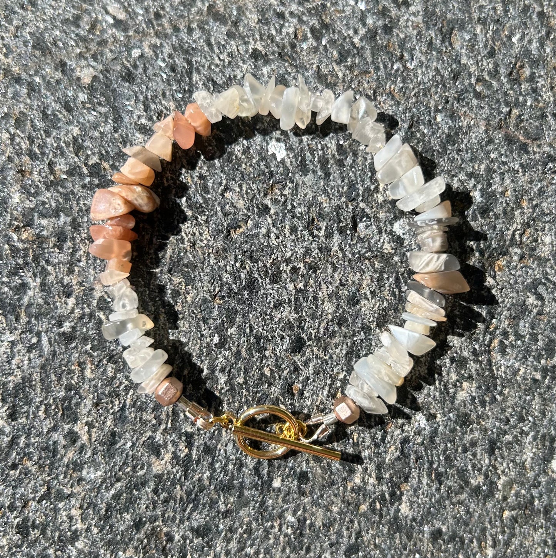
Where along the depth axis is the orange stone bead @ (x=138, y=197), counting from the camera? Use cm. About 11.5 cm.
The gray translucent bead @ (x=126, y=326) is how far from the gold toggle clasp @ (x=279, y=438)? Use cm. Roughly 3.2 cm.
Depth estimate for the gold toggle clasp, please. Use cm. Roughly 11.2 cm from the viewpoint.
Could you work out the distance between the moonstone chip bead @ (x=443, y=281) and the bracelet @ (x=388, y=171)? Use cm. 2.1 cm or so.
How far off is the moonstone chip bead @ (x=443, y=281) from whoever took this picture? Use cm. I'd estimate 11.3 cm.
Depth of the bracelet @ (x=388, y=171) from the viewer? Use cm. It's about 11.6 cm away.
